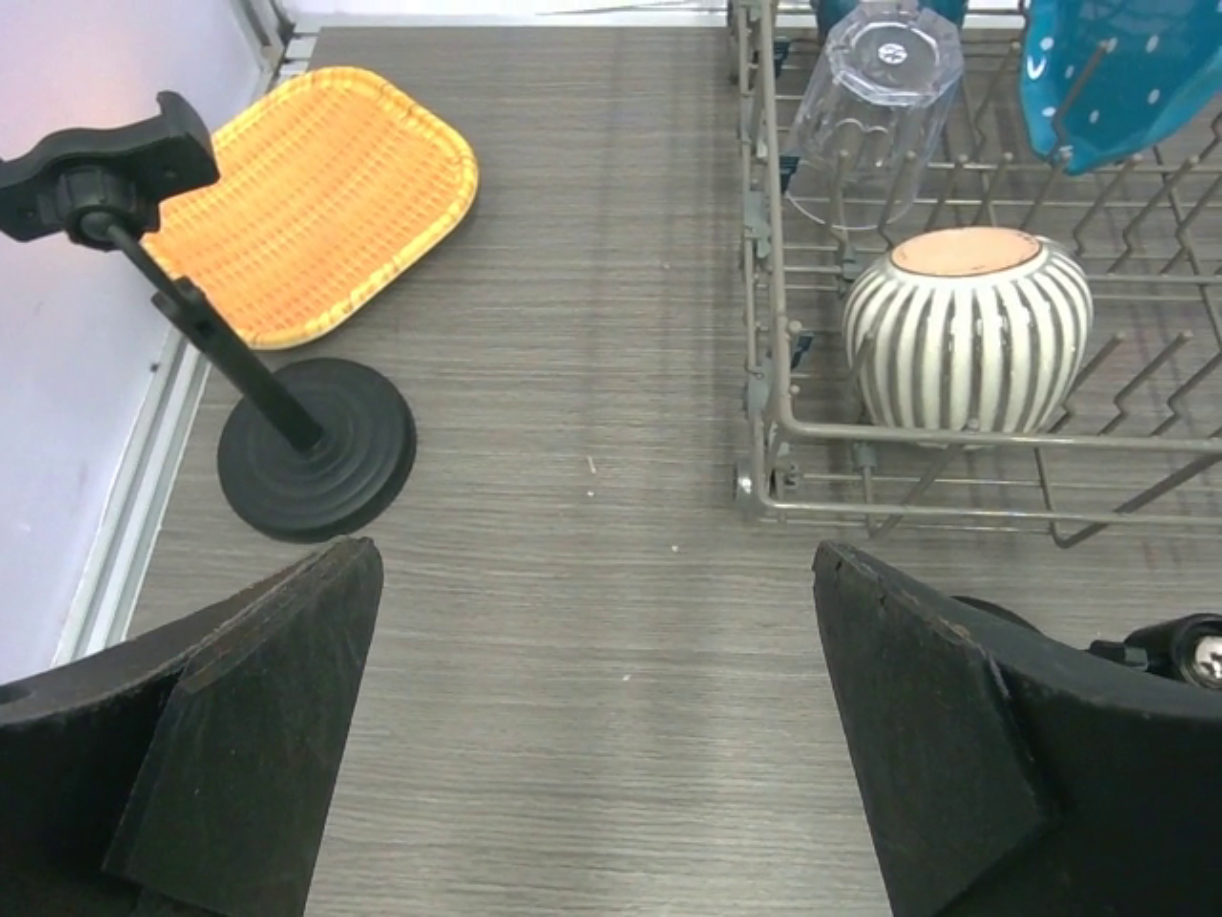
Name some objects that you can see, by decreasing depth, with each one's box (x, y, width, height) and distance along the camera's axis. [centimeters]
1. orange plastic tray: [145, 67, 332, 283]; 50.6 cm
2. black camera stand: [0, 92, 416, 451]; 41.6 cm
3. clear drinking glass: [783, 0, 181, 229]; 36.0 cm
4. white striped ceramic bowl: [844, 227, 248, 205]; 29.1 cm
5. metal dish rack: [727, 0, 495, 548]; 24.0 cm

